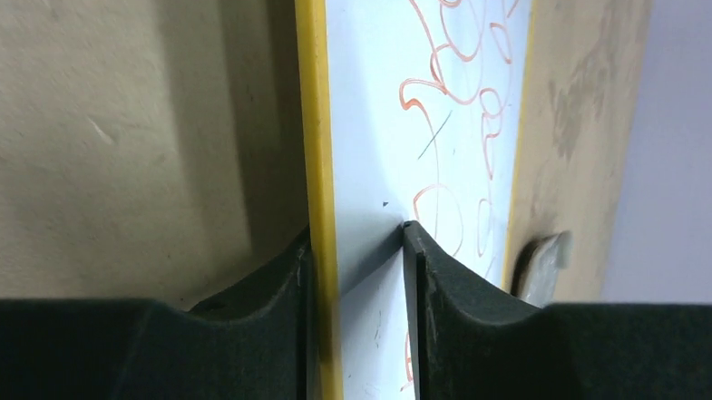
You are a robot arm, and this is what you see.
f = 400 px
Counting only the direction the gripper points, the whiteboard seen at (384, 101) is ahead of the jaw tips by 1.4 inches.
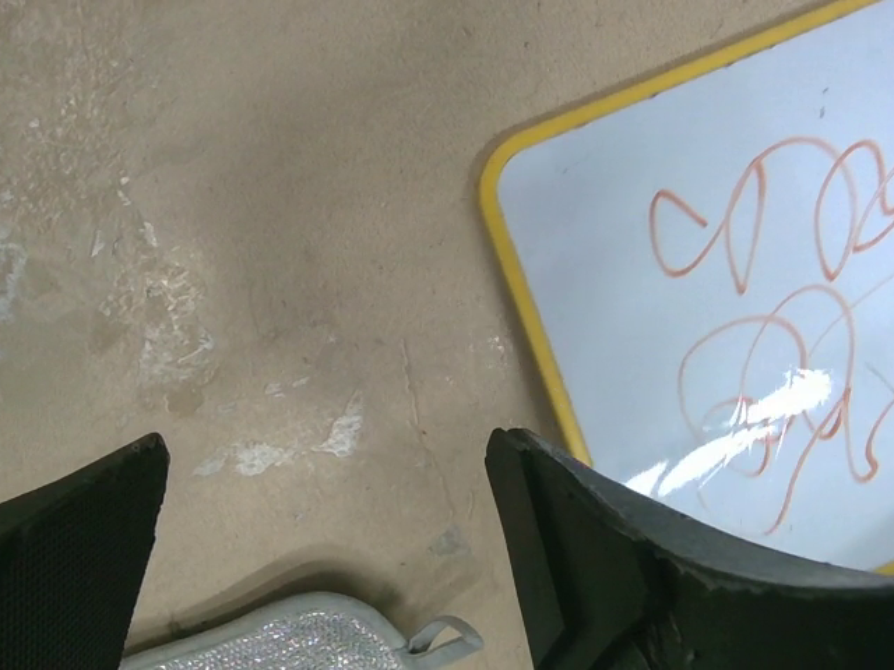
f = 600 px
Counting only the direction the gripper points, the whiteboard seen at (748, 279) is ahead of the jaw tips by 3.5 inches.
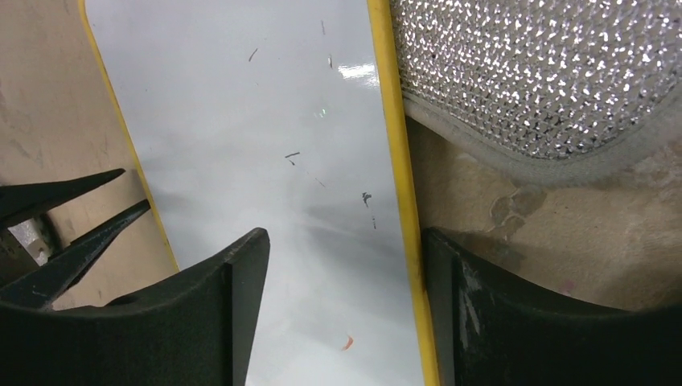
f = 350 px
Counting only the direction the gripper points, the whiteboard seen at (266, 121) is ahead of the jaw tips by 2.4 inches.
